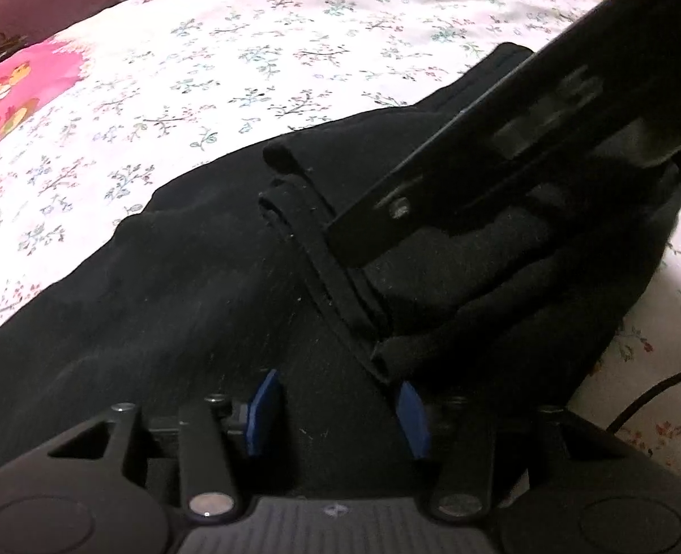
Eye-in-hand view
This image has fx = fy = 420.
[request] Camera-to-surface at (531, 497) range? Reply in plain English.
[reply] 5.7 cm, roughly.
[request] How far is the surface at (530, 354) from me, looking through this camera? Reply in plain English.
[reply] Somewhere near 14.5 cm.
[request] From this vantage point, how far off is the surface at (283, 181)? Reply in plain English.
[reply] Roughly 18.9 cm from the viewpoint.
[request] What's the camera's distance to the surface at (65, 253)? Reply in plain English.
[reply] It's roughly 23.4 cm from the lens.
[request] How much extra depth does the surface at (338, 478) have over the surface at (542, 485)? Reply in plain English.
[reply] 6.4 cm behind.
[request] camera to the surface at (641, 339) distance pls
Reply in plain English.
[reply] The surface at (641, 339) sits about 16.1 cm away.
[request] Could you work out the distance between the surface at (65, 253) and the surface at (283, 181)? Reply in plain English.
[reply] About 16.4 cm apart.
